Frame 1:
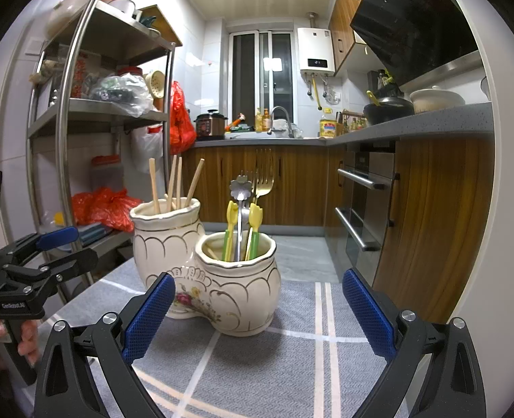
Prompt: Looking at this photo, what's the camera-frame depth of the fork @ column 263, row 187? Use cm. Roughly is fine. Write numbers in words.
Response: twenty-five centimetres

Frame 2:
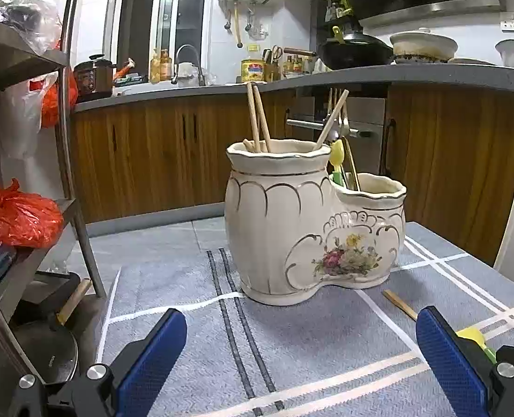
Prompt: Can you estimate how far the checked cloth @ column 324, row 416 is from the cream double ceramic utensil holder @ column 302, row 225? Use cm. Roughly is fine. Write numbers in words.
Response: thirteen centimetres

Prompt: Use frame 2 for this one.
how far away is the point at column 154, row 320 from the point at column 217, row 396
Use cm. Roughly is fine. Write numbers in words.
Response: ten centimetres

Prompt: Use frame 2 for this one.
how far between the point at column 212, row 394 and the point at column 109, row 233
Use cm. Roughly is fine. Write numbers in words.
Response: one hundred sixty-six centimetres

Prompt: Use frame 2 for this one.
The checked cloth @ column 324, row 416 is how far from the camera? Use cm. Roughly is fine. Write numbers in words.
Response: thirteen centimetres

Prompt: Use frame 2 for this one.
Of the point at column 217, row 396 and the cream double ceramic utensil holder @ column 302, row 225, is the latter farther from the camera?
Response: yes

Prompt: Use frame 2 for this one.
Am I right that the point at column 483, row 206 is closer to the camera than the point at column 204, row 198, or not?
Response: yes

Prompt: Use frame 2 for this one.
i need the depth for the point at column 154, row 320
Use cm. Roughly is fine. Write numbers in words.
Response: twenty-two centimetres

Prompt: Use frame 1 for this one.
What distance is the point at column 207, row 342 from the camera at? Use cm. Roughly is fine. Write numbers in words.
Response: nineteen centimetres

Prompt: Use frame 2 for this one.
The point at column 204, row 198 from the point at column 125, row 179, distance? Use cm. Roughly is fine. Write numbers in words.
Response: forty-nine centimetres

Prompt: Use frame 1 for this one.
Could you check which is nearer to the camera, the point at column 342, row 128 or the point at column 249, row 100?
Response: the point at column 342, row 128

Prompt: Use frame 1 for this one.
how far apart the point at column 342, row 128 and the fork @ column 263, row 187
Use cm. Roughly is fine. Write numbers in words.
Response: one hundred seventy-seven centimetres

